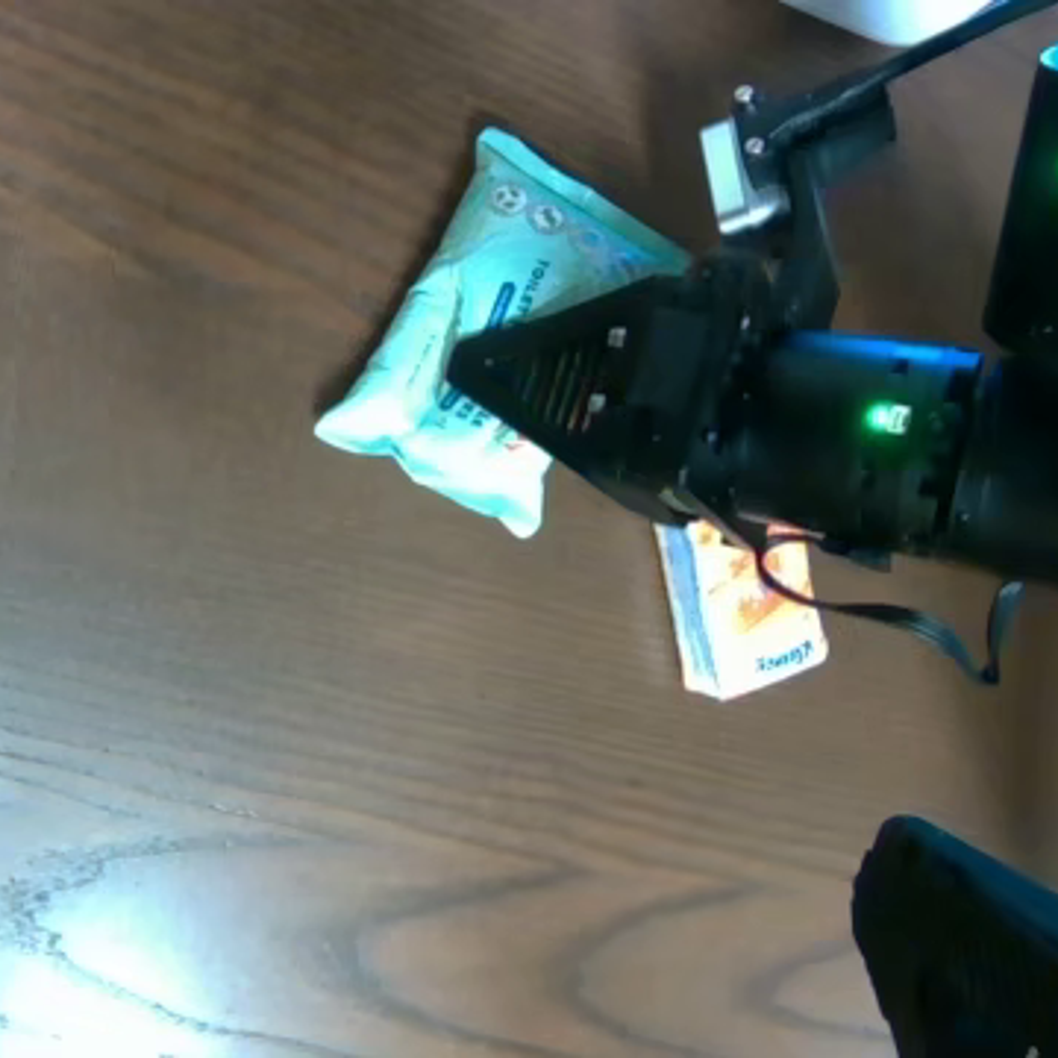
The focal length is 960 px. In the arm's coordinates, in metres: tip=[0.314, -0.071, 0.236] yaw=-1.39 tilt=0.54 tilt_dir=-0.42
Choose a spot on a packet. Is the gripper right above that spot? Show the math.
Packet: pixel (545, 248)
Spot straight below the gripper: (165, 616)
Error right in the picture ~ 0.124 m
Error up in the picture ~ 0.129 m
Picture right, in the arm's axes = (cos(yaw), sin(yaw)) = (cos(-1.39), sin(-1.39)) = (0.180, -0.984)
Picture up, in the arm's axes = (-sin(yaw), cos(yaw)) = (0.984, 0.180)
Move = error right * picture right + error up * picture up = 0.124 * (0.180, -0.984) + 0.129 * (0.984, 0.180) = (0.149, -0.099) m
New position = tip + move = (0.314, -0.071) + (0.149, -0.099) = (0.463, -0.170) m
Distance to move = sqrt(0.149**2 + (-0.099)**2) = 0.179 m
Lined up (within 0.02 m)? 0.179 >= 0.02, so no
